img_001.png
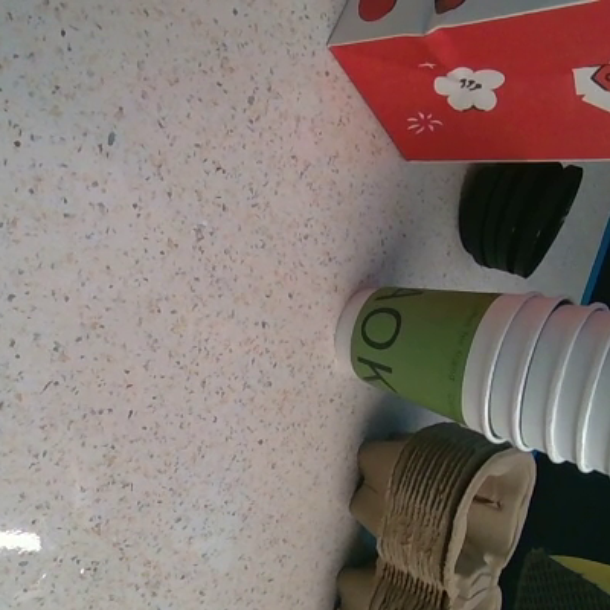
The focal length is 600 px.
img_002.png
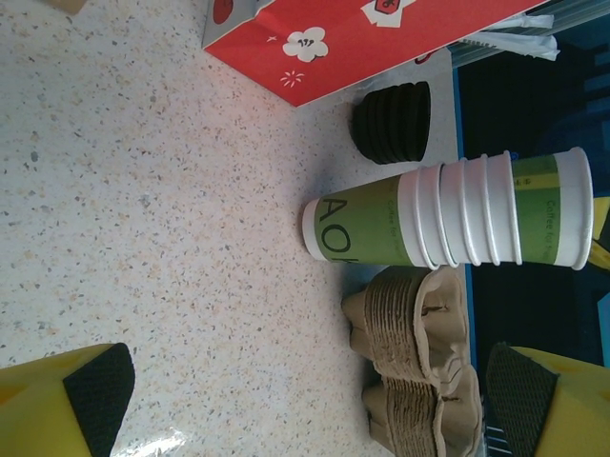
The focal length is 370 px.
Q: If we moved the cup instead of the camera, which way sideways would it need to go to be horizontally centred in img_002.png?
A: left
